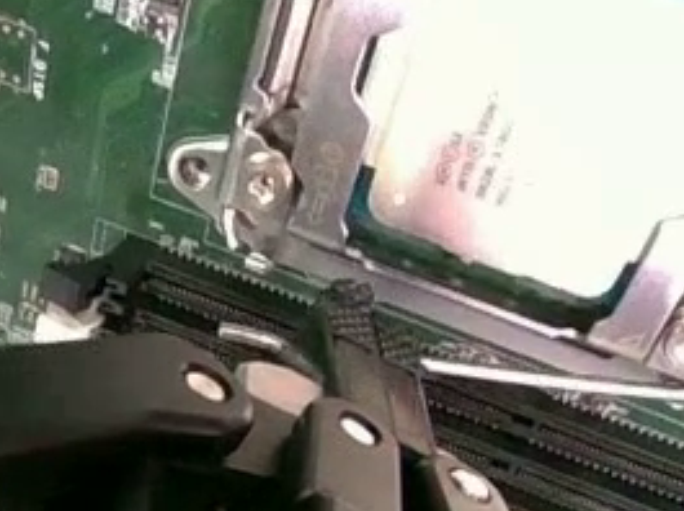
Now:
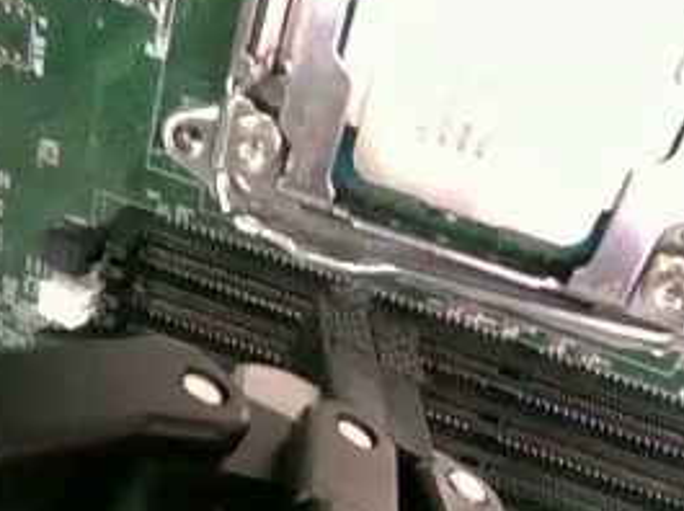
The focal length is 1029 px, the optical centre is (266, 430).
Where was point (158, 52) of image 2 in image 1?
[165, 81]
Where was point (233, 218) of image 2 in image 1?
[240, 253]
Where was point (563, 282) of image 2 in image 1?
[583, 332]
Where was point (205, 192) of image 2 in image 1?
[211, 225]
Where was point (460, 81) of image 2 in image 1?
[484, 125]
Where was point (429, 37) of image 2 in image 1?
[453, 79]
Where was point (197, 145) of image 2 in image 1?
[204, 177]
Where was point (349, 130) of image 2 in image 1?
[365, 170]
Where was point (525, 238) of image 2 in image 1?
[544, 287]
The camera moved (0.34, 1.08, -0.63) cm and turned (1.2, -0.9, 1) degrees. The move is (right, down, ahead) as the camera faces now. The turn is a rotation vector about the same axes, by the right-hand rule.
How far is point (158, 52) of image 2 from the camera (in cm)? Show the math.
In image 1: (165, 81)
Lens distortion: small
Without the rotation = (165, 81) rotated by (-1.2, 0.9, -1) degrees = (176, 107)
Shift in y = 107 - 52 = 55 px
Pixels from centre = 107 - 430 = -323 px
Depth = (focal length * move down - pixels from centre * move ahead) / shift = (1029 * 1.08 - (-323) * (-0.63)) / 55 = (1111.32 - 203.49) / 55 = 907.83 / 55 = 16.5 cm
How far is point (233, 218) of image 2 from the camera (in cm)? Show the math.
In image 1: (240, 253)
Lens distortion: small
Without the rotation = (240, 253) rotated by (-1.2, 0.9, -1) degrees = (253, 275)
Shift in y = 275 - 218 = 57 px
Pixels from centre = 275 - 430 = -155 px
Depth = (focal length * move down - pixels from centre * move ahead) / shift = (1029 * 1.08 - (-155) * (-0.63)) / 57 = (1111.32 - 97.65) / 57 = 1013.67 / 57 = 17.8 cm
